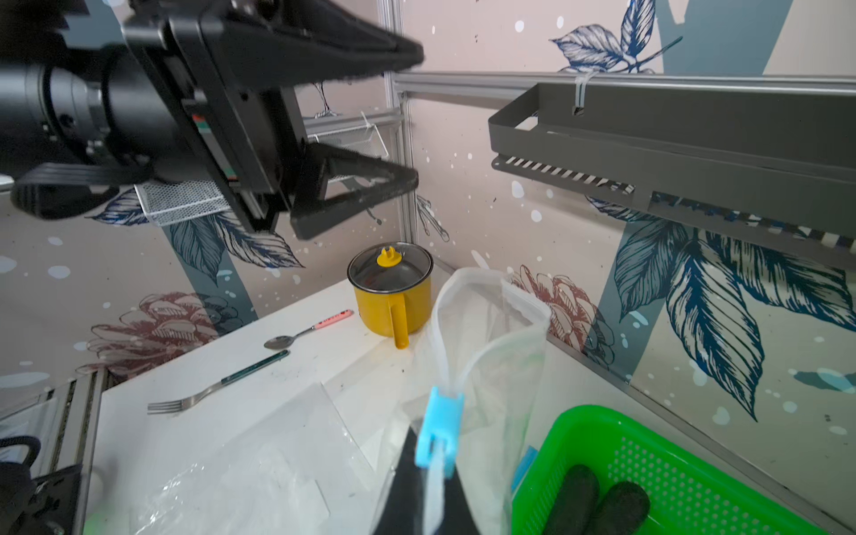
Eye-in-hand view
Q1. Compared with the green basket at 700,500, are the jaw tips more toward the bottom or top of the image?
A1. Top.

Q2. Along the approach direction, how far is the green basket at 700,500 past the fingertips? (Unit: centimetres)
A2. 12.3cm.

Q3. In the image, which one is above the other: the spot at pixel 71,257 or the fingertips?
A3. The spot at pixel 71,257.

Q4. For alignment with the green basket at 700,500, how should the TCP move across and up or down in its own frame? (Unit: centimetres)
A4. Right 29.5cm, down 26.9cm.

